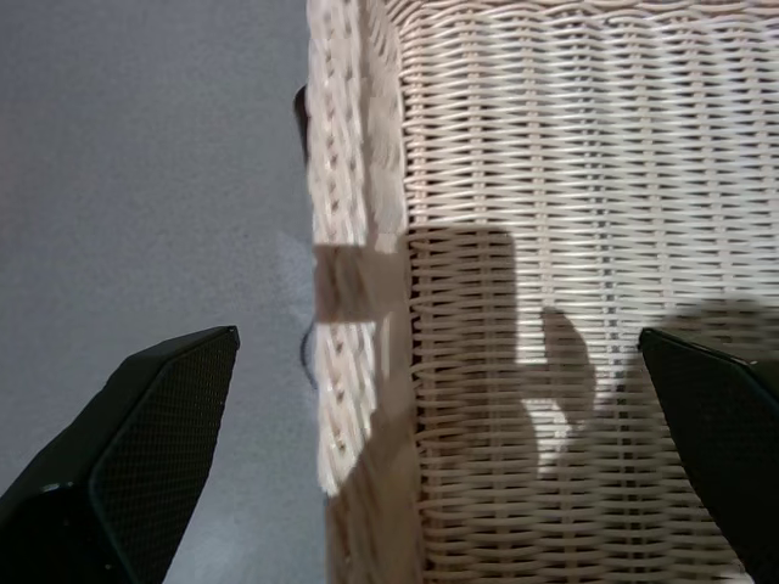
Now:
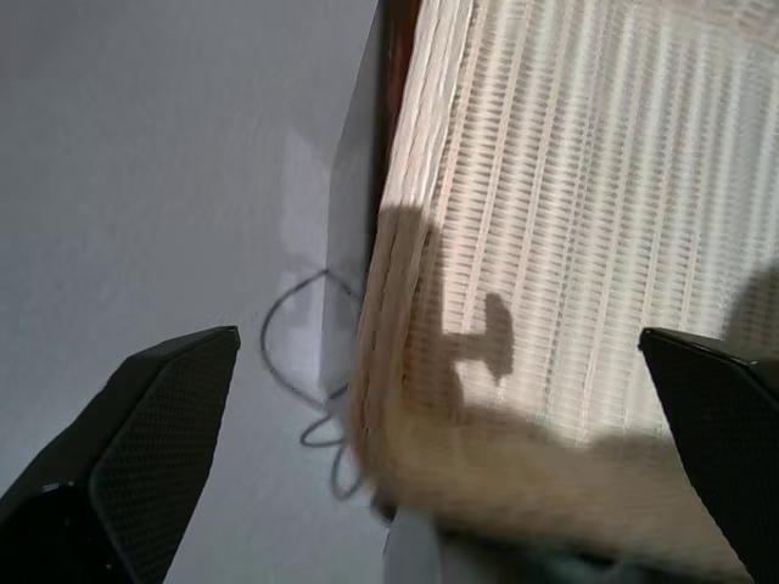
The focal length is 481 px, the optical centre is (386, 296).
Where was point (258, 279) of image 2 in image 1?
[284, 391]
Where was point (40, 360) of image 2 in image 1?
hidden
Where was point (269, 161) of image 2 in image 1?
[267, 264]
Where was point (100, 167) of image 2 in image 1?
[106, 314]
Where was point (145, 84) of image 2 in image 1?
[131, 220]
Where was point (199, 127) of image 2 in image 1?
[190, 248]
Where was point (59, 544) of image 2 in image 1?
on the gripper
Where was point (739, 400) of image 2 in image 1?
on the gripper
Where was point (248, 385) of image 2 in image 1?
[301, 508]
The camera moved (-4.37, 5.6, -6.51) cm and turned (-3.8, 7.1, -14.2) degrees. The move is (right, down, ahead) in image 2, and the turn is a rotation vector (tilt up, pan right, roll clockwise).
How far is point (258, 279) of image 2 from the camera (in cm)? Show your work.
In image 1: (284, 391)
Lens distortion: small
Without the rotation = (284, 391) rotated by (3.8, -7.1, 14.2) degrees = (204, 325)
Parallax in x = 204 - 258 = -54 px
Pixels from centre = 204 - 386 = -182 px
Depth = (focal length * move right - pixels from centre * move ahead) / parallax = (481 * (-4.37) - (-182) * (-6.51)) / (-54) = (-2101.97 - 1184.82) / (-54) = -3286.79 / (-54) = 60.9 cm
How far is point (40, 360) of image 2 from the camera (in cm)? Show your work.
In image 1: hidden, so can't triangulate
Depth ~ 60.1 cm
